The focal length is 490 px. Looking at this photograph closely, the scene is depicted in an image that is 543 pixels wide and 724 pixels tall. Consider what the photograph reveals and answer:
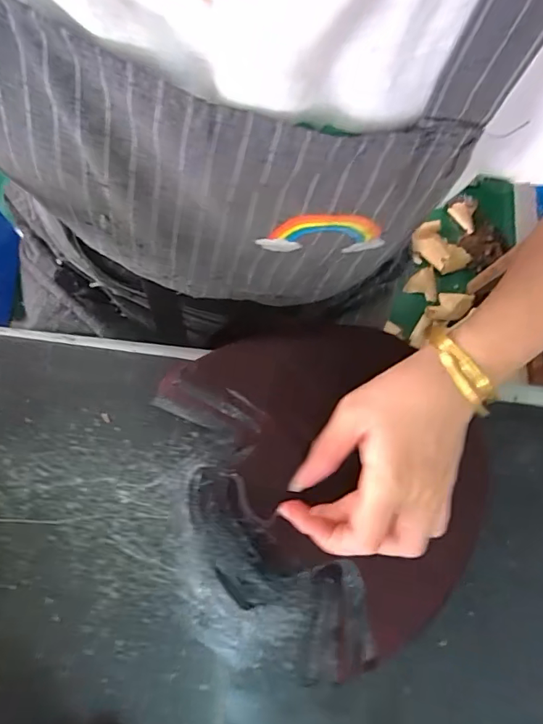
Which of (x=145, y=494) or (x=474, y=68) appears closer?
(x=474, y=68)

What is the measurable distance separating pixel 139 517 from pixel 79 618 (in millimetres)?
71

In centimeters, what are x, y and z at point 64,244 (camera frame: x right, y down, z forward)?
(-17.4, -9.9, 41.3)

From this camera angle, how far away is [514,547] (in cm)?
32.6

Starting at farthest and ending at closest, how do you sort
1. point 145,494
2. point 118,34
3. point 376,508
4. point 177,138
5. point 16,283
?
1. point 16,283
2. point 145,494
3. point 376,508
4. point 177,138
5. point 118,34

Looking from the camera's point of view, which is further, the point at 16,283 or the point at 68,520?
the point at 16,283

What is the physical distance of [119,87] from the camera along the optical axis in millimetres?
188

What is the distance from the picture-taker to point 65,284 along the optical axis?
44.6 centimetres

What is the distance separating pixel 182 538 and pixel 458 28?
30.9cm

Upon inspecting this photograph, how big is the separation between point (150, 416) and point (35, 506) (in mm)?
96

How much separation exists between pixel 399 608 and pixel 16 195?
474 mm

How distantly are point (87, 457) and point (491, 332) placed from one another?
271 millimetres

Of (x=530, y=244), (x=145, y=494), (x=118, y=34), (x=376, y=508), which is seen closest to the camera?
(x=118, y=34)

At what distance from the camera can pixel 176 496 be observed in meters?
0.332

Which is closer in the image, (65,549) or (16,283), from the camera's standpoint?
(65,549)

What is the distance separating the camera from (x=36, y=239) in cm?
46.5

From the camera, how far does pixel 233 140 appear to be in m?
0.197

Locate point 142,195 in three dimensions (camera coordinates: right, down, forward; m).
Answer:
(-0.064, -0.082, 0.241)

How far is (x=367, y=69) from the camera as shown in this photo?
0.601 ft

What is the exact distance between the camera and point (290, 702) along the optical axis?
308 millimetres

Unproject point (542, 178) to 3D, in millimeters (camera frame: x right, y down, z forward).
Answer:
(138, -94, 251)

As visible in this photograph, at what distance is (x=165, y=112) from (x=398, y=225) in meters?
0.126

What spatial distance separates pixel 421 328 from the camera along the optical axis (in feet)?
3.541
